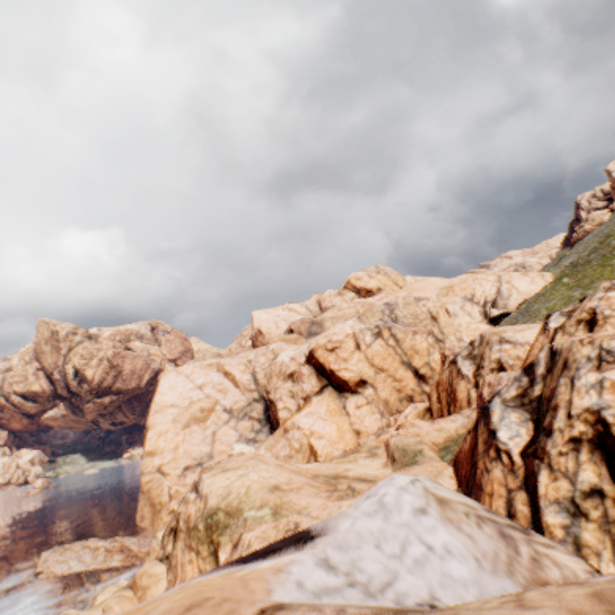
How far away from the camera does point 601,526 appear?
46.8 feet

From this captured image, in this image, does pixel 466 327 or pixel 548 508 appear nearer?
pixel 548 508

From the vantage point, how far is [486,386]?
26.9 meters

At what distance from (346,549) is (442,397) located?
48084mm

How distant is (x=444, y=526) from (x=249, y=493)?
1001 inches

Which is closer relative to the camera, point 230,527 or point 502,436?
point 502,436

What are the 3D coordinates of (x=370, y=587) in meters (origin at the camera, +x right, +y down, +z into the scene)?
(0.67, 2.88, 5.43)

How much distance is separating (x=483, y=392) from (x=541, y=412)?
28.9 feet

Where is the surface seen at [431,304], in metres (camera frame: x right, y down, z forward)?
(18.67, -0.53, 74.14)

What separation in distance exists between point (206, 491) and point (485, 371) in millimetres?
26507

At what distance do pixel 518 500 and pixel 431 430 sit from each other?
24.3 m

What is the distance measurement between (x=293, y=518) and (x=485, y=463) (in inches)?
348

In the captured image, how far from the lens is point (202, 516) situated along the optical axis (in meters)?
30.4

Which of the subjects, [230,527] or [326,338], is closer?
[230,527]

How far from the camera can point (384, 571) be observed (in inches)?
226

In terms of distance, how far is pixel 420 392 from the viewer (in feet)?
221

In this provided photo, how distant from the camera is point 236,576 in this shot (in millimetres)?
5363

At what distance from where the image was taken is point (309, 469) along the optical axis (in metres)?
36.5

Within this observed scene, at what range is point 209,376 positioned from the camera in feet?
263

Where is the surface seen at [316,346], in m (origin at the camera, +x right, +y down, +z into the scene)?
(1.51, 5.27, 69.65)

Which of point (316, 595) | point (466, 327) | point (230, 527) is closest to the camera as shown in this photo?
point (316, 595)

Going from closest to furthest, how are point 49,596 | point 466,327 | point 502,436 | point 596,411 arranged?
point 596,411
point 502,436
point 49,596
point 466,327

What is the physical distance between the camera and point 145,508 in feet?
220
